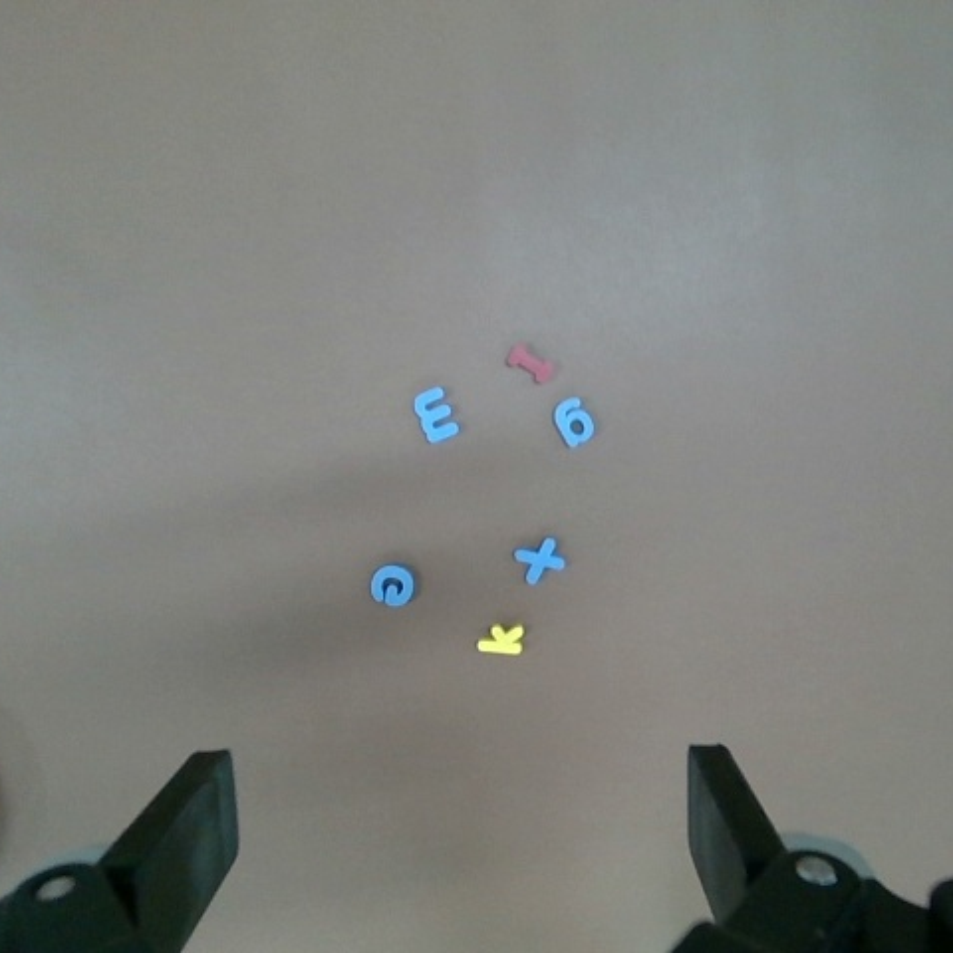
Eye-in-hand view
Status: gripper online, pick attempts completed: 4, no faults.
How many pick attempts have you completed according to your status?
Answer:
4 pick attempts
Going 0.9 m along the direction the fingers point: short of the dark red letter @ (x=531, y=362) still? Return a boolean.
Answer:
false
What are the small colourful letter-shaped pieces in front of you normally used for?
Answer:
Learning letters and spelling
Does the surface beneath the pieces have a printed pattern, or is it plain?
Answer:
It is plain
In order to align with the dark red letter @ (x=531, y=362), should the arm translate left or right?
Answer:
right
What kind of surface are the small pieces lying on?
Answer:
A plain greyish-brown flat surface
